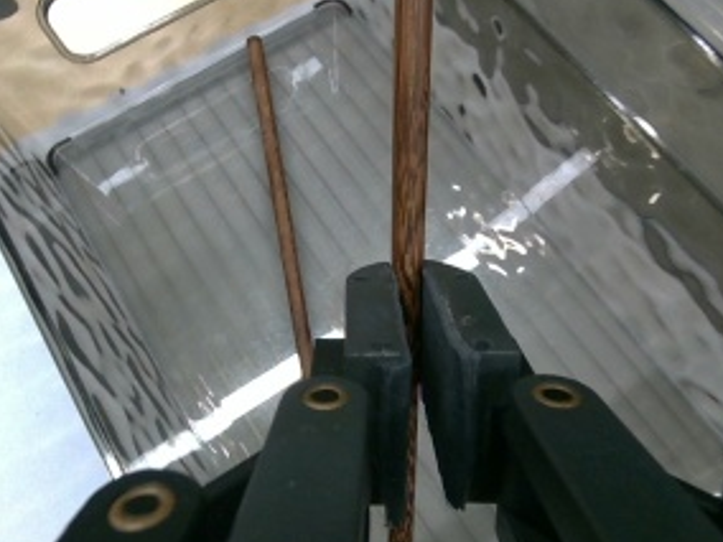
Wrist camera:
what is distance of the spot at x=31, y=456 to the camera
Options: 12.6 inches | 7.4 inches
7.4 inches
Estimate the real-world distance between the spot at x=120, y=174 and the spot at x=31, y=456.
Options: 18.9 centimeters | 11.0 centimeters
11.0 centimeters
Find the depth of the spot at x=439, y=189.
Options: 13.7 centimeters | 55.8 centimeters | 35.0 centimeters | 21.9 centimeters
21.9 centimeters
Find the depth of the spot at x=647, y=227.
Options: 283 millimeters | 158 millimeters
158 millimeters
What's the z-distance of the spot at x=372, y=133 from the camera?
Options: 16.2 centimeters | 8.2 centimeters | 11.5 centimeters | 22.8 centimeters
22.8 centimeters
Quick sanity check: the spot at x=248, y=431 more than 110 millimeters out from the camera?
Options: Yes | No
Yes
